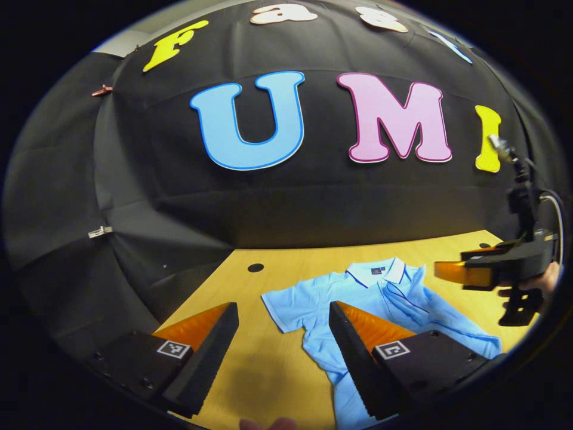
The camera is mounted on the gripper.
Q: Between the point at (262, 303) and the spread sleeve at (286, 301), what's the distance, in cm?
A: Close to 6.1cm.
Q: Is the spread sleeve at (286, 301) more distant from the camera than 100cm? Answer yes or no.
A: no
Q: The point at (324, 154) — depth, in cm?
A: 47.6cm.
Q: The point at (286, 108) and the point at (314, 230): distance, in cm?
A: I'd say 41.6cm.
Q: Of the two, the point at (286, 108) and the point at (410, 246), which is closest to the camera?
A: The point at (286, 108) is closer to the camera.
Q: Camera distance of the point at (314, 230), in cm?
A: Around 59.6cm.
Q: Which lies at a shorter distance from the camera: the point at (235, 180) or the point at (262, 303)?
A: The nearer one is the point at (262, 303).
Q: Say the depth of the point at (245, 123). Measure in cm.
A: About 45.5cm from the camera.
